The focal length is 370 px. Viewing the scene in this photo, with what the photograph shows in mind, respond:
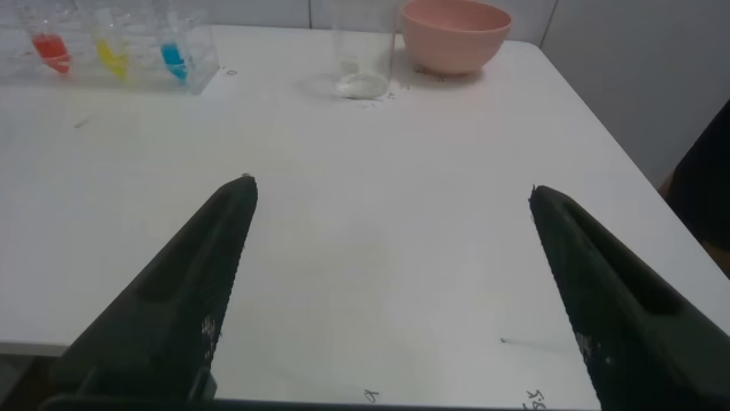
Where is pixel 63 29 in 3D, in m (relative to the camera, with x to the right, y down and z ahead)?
(-0.352, -0.212, 0.432)

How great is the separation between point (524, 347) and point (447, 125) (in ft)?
0.860

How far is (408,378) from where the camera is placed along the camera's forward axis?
0.214 meters

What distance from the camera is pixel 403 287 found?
26.0 centimetres

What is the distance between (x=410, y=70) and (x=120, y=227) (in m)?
0.408

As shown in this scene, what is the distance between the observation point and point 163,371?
67 mm

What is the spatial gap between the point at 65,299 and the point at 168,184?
0.401 ft

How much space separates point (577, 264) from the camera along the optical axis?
0.094 meters

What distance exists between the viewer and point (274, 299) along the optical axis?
0.249 m

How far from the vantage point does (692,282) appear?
27.3 cm

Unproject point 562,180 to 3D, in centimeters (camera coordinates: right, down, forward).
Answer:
(19.3, -2.8, 35.4)

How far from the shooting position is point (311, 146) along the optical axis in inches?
14.93

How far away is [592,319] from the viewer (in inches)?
3.45

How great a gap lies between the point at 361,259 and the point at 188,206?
154 mm

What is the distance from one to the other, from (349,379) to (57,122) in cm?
42.1

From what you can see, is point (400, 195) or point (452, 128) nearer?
point (400, 195)

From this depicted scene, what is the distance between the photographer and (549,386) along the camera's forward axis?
0.214 m

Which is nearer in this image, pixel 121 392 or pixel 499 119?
pixel 121 392

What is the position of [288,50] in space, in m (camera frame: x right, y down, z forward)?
(-0.113, -0.242, 0.563)

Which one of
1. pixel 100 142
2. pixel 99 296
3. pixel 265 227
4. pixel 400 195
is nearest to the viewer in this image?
pixel 99 296

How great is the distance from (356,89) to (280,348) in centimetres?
32.6

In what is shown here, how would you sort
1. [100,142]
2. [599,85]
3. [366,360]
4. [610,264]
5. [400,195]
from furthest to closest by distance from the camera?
[599,85]
[100,142]
[400,195]
[366,360]
[610,264]

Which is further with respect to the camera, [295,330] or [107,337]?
[295,330]
